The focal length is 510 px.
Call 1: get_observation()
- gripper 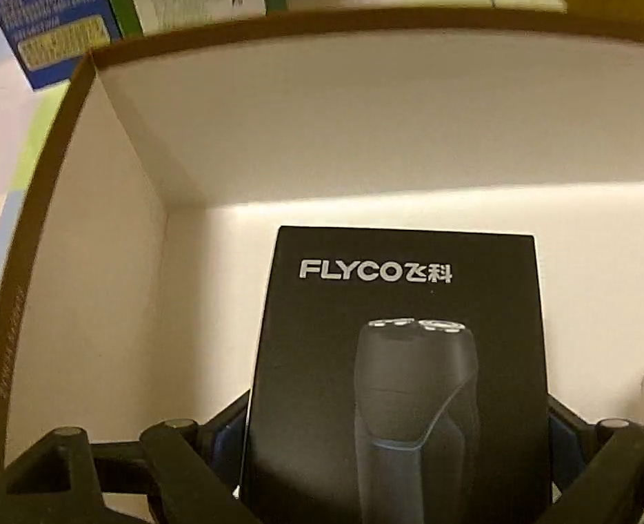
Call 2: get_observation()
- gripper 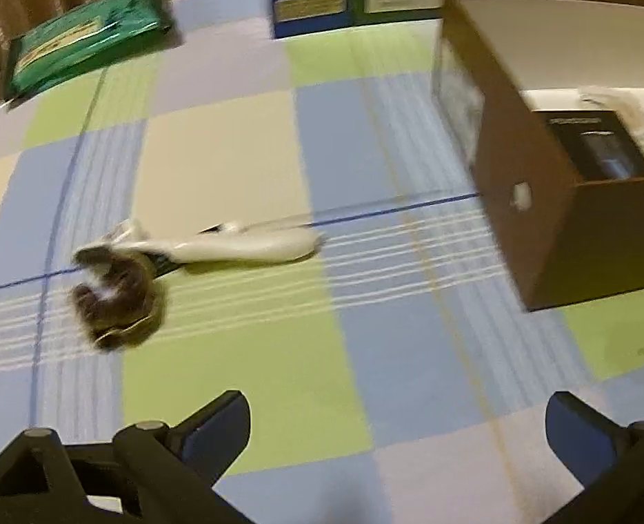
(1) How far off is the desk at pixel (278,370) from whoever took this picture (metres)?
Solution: 0.307 m
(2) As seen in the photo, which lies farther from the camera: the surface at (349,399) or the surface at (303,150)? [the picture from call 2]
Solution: The surface at (303,150)
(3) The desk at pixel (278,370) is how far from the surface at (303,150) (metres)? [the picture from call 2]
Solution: 0.196 m
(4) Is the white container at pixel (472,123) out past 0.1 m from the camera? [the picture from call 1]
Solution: Yes
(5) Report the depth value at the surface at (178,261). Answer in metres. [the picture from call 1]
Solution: 0.262 m
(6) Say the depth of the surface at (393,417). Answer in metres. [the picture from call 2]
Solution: 0.282 m
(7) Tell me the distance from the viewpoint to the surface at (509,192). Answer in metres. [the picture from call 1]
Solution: 0.266 m
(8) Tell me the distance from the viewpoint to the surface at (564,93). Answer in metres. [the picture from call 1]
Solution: 0.207 m
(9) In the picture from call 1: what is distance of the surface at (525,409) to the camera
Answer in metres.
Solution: 0.119 m
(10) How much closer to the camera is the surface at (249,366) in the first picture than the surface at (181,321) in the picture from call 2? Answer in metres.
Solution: 0.102 m
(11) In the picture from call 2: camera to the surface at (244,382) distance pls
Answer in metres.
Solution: 0.304 m
